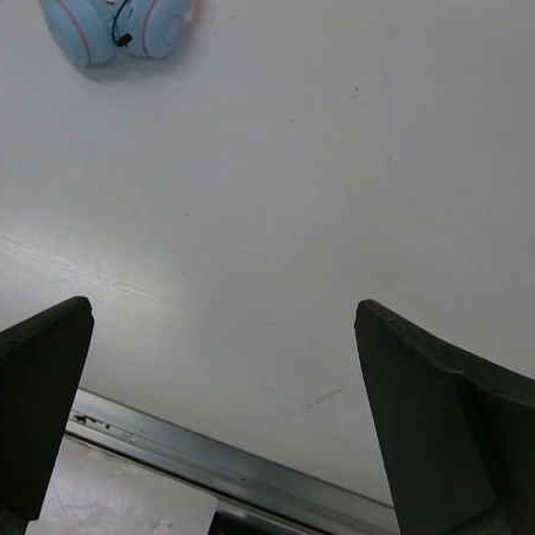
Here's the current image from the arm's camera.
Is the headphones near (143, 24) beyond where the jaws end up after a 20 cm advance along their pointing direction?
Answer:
yes
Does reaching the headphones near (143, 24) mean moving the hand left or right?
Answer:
From what I can see, left.
